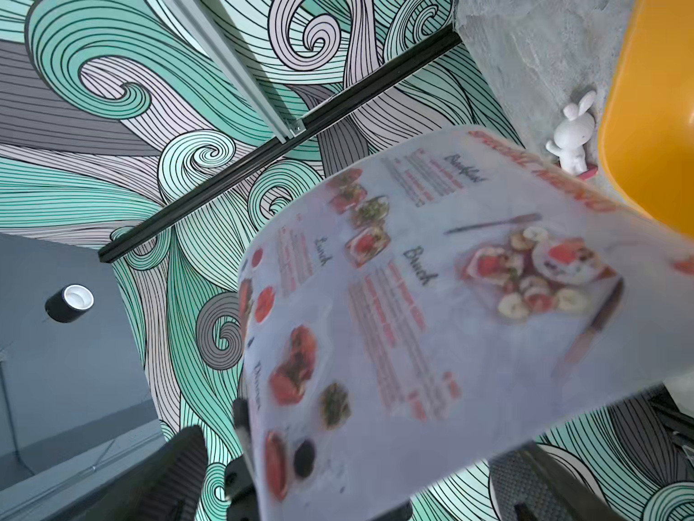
To get the DIM SUM INN menu centred in the shot as soon as possible, should the camera turn right or left?
Right

Should someone behind the camera, looking the same way, grab the DIM SUM INN menu with their right or left hand if they want to reach across their body?
Left

From the point of view of a person staring straight into this camera, is the yellow plastic tray near 684,123 toward their right or left?
Left

